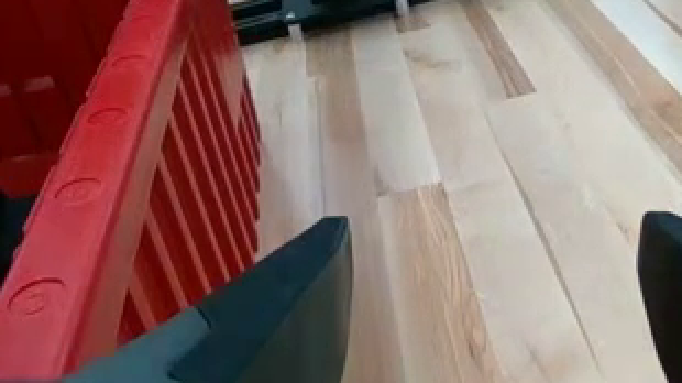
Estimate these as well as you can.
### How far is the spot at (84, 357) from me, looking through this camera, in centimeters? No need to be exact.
13 cm

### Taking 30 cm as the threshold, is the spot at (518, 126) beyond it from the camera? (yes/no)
yes

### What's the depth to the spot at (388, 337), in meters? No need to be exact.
0.38 m

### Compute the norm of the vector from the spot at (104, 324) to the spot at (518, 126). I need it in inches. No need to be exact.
16 in

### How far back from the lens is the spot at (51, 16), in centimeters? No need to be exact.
55 cm

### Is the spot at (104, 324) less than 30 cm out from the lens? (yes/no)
yes

